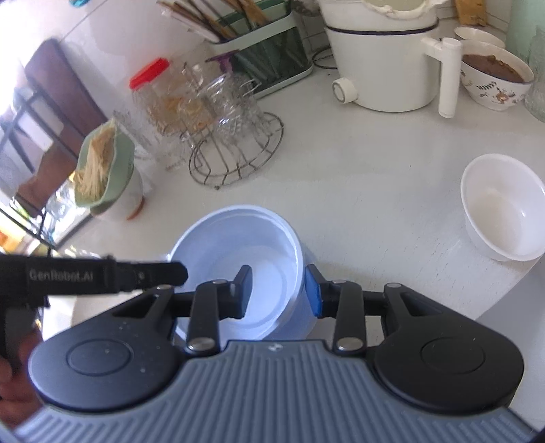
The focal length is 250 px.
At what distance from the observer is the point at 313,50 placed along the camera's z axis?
0.496 meters

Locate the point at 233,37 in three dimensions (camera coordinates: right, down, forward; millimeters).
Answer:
(-76, -300, 358)

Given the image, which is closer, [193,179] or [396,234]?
[396,234]

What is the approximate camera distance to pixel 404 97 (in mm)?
295

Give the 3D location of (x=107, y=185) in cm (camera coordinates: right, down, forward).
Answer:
(-26.2, -3.9, 32.2)

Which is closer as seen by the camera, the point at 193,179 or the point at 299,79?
the point at 193,179

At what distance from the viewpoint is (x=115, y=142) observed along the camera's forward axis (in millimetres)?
305

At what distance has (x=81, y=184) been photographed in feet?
1.124

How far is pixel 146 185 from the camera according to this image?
1.431 feet

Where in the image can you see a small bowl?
(503, 215)

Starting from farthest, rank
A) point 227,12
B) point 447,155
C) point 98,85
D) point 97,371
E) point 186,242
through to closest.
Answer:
point 98,85
point 227,12
point 447,155
point 186,242
point 97,371

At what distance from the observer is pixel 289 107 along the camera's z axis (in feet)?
1.347

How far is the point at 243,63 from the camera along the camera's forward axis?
39.8 cm

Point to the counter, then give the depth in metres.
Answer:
[357, 178], 0.287 metres

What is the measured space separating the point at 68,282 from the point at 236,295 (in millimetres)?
79

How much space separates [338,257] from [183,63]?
1.405 ft

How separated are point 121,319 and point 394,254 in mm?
232

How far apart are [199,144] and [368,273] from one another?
355 millimetres

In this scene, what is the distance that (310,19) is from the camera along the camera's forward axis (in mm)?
413
